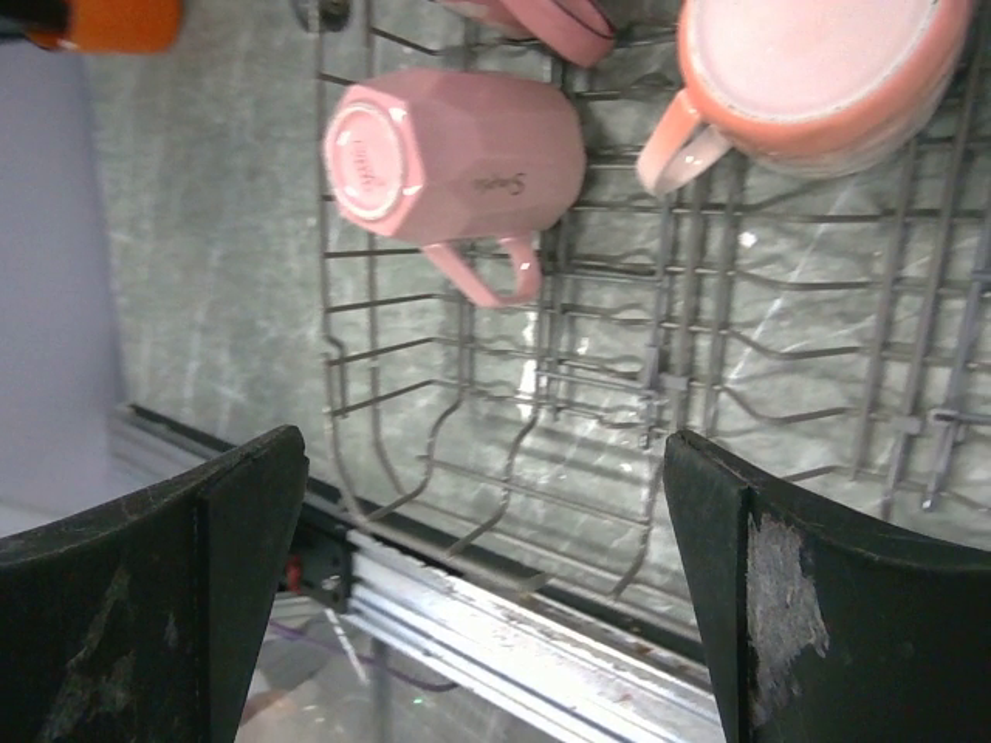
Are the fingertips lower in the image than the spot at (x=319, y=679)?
no
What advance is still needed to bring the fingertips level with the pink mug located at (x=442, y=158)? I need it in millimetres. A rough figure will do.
137
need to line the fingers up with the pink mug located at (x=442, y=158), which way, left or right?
left
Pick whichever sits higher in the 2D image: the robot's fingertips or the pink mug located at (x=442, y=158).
the pink mug located at (x=442, y=158)
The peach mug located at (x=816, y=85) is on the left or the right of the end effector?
right
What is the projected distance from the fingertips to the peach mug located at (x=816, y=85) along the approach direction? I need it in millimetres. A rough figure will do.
103
